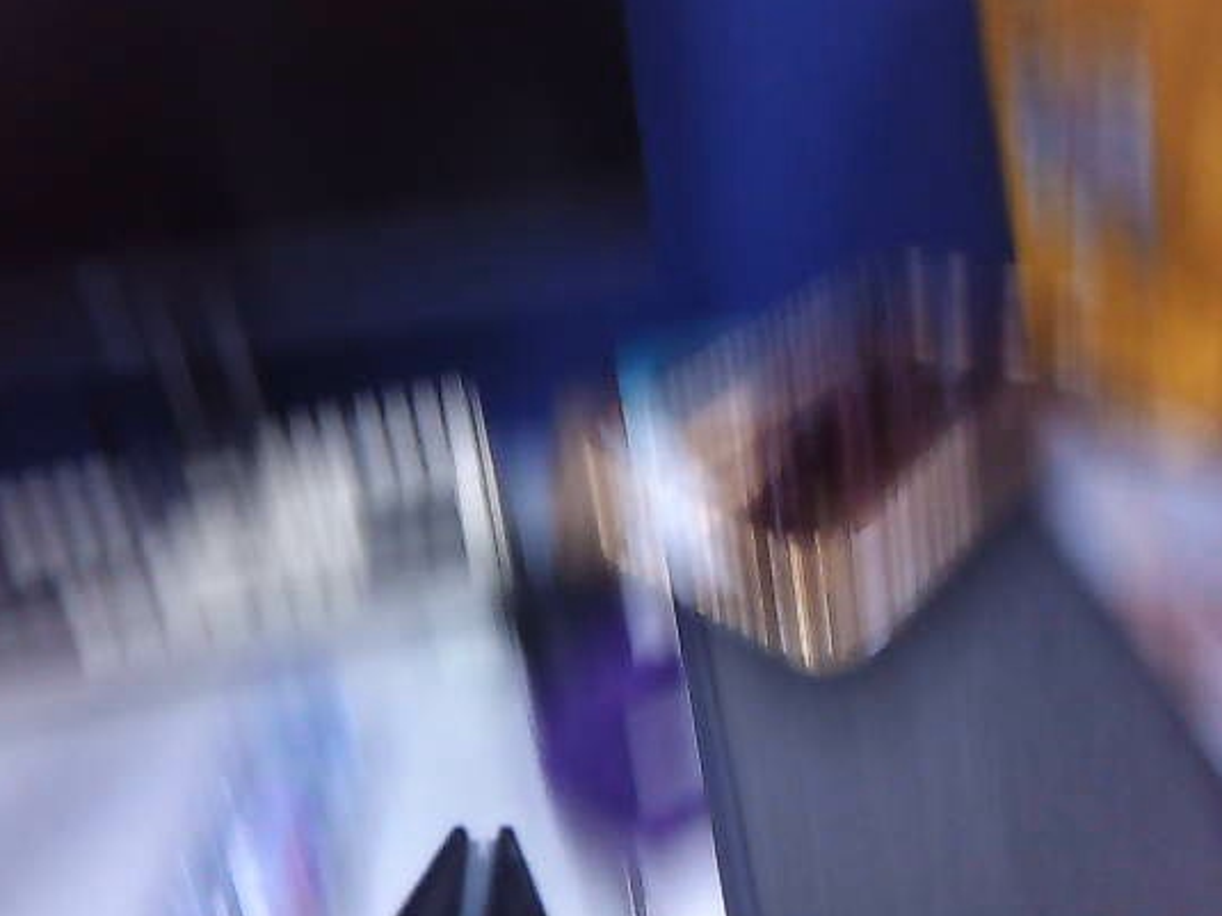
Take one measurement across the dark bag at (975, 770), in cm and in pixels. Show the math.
True span ≈ 15.6 cm
Edges: (715, 811), (1191, 737)
Span in the image = sqrt((1191 - 715)^2 + (811 - 737)^2) = 482 px
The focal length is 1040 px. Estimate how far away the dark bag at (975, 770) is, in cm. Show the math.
Distance = focal length * true span / span in the image = 1040 * 15.6 / 482 = 33.7 cm
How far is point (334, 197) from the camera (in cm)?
58.0
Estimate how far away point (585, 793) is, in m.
0.431
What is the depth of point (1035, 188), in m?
0.628
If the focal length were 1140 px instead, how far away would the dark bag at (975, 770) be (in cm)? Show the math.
Distance = focal length * true span / span in the image = 1140 * 15.6 / 482 = 36.9 cm
